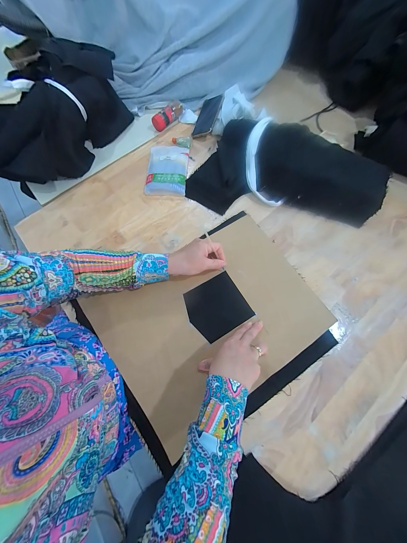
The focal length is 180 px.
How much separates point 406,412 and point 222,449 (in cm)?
37.0

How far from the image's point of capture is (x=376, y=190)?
1.418 ft

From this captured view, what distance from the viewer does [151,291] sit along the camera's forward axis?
0.41 meters

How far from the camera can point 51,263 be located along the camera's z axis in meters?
0.29

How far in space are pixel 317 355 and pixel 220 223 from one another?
35.8 centimetres

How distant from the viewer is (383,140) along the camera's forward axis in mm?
478

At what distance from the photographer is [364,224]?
0.45 metres

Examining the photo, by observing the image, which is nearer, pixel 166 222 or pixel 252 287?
pixel 252 287

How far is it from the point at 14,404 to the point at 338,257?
1.921ft

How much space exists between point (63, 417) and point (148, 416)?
6.78 inches

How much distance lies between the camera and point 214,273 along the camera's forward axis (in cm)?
42.0

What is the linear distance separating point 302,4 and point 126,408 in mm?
1195

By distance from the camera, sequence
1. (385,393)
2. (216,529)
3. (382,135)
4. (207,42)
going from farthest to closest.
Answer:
(207,42) > (382,135) > (385,393) > (216,529)

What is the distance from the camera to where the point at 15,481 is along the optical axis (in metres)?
0.15

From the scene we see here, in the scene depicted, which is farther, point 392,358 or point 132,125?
point 132,125

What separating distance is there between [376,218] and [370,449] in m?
0.47

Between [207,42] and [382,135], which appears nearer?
[382,135]

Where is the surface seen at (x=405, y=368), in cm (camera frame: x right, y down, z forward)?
(38.9, 18.7, 35.6)

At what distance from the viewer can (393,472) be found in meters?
0.30

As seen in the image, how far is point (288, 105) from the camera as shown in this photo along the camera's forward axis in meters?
0.62

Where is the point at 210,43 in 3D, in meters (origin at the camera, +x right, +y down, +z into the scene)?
(0.022, -0.696, 0.564)

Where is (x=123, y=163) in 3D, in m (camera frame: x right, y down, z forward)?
(-0.244, -0.329, 0.563)

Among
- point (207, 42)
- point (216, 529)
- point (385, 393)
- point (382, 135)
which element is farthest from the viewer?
point (207, 42)
